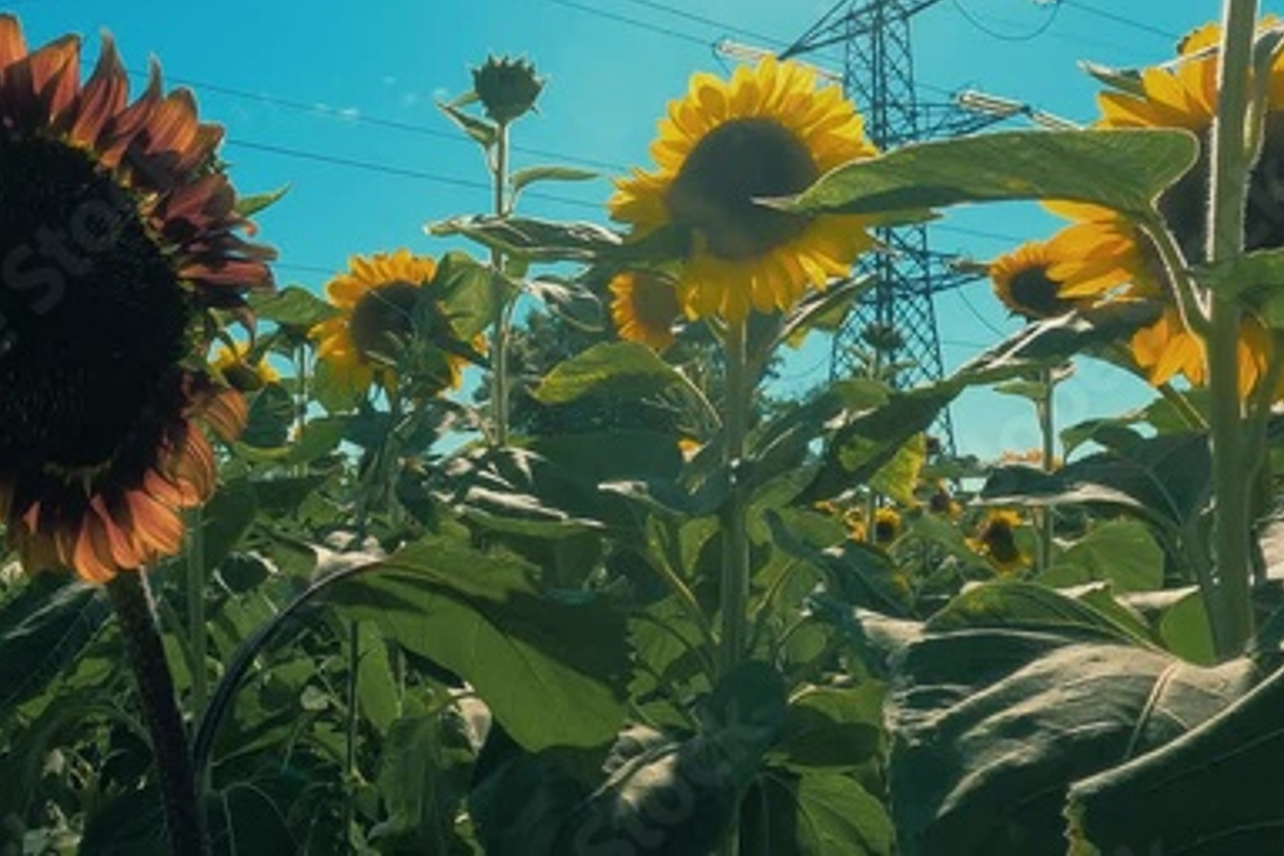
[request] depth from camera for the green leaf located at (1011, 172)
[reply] 1146 millimeters
